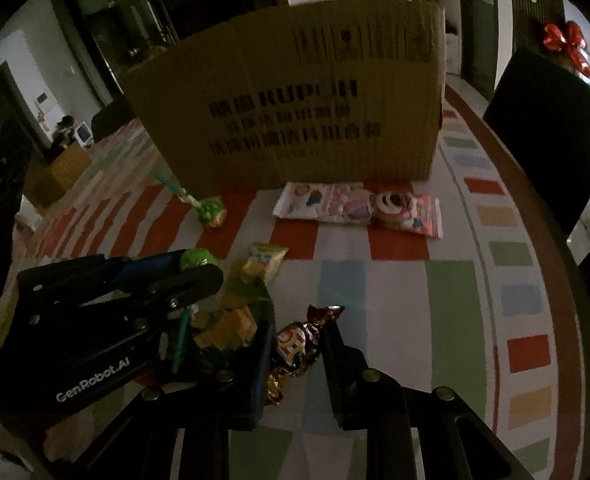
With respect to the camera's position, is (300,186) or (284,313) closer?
(284,313)

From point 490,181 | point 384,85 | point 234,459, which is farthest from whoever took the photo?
point 490,181

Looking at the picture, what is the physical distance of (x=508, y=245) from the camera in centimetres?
14.0

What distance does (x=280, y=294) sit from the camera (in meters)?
0.161

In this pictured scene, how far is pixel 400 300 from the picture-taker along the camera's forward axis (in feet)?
0.459

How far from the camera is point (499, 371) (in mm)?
95

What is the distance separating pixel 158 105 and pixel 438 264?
0.232 metres

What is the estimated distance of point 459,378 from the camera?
4.02 inches

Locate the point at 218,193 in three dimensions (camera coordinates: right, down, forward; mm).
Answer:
(-74, -46, 235)

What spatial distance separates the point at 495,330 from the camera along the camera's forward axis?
0.110m

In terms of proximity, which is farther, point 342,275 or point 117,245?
point 117,245

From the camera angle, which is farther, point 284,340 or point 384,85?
point 384,85

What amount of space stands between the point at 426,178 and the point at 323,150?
0.302ft

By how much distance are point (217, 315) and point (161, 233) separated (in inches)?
5.09

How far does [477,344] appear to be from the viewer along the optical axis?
0.361 ft

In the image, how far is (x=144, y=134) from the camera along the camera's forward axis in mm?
481

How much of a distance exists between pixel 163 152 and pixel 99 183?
1.168 feet

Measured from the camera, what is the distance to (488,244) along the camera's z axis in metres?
0.145

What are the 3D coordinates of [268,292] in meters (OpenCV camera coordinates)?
(-0.017, 0.035, 0.163)

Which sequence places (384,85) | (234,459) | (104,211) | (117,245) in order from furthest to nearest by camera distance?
(104,211) > (117,245) > (384,85) > (234,459)

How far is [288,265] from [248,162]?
93 millimetres

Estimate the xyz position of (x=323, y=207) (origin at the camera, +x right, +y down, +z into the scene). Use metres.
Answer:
(0.021, -0.024, 0.185)

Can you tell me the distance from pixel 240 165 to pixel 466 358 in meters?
0.216
